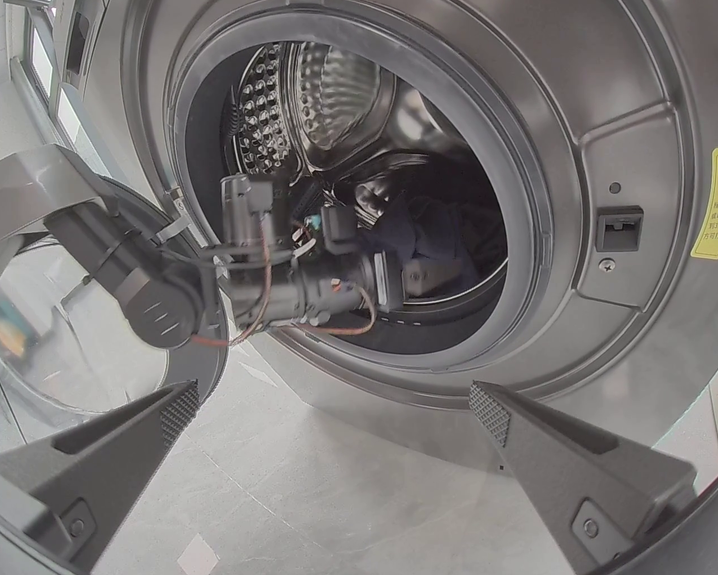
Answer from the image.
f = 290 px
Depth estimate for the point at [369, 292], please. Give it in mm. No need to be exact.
244 millimeters.
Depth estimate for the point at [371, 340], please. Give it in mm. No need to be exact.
325 millimeters.
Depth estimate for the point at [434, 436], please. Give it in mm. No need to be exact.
395 millimeters.
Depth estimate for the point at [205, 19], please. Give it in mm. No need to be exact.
112 millimeters.
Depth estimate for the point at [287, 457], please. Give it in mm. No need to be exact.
580 millimeters.
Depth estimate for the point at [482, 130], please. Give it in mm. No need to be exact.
106 millimeters.
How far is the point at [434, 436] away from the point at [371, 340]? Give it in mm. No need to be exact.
192 millimeters.
